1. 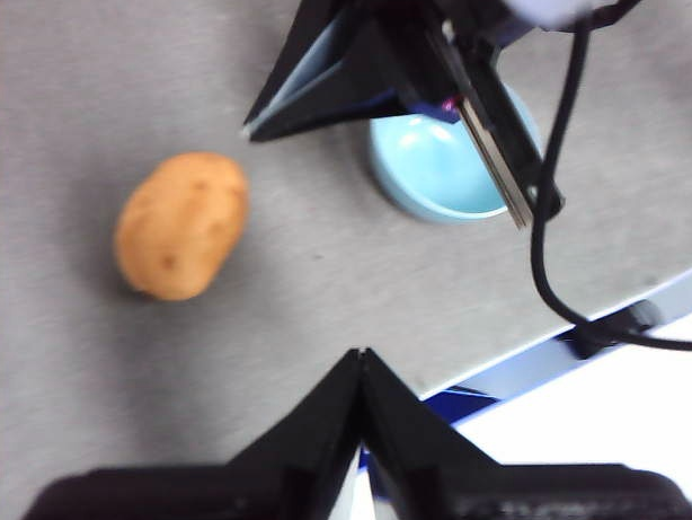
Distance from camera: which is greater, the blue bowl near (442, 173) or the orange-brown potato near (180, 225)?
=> The blue bowl.
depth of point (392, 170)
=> Approximately 13.6 in.
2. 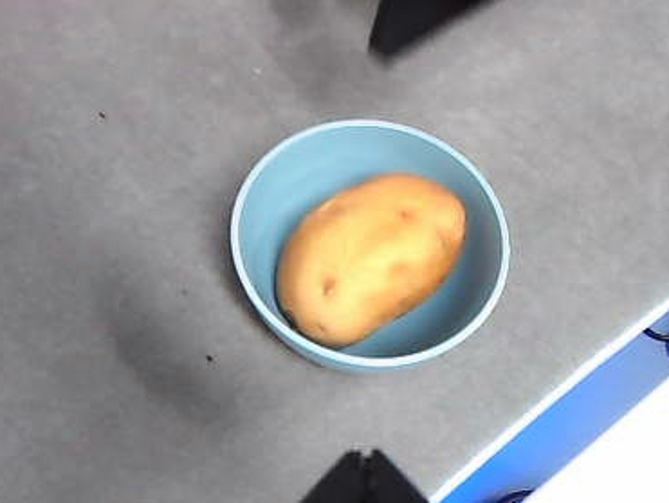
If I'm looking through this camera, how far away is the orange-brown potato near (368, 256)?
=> Approximately 13.9 in.
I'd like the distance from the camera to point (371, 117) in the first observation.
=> Approximately 9.4 in.
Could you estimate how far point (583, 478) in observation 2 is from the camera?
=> Approximately 14.1 in.
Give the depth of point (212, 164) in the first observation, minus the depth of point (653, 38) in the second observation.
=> -7.5 in.
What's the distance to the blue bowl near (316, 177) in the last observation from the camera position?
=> Approximately 15.6 in.
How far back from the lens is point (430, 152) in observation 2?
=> Approximately 15.2 in.
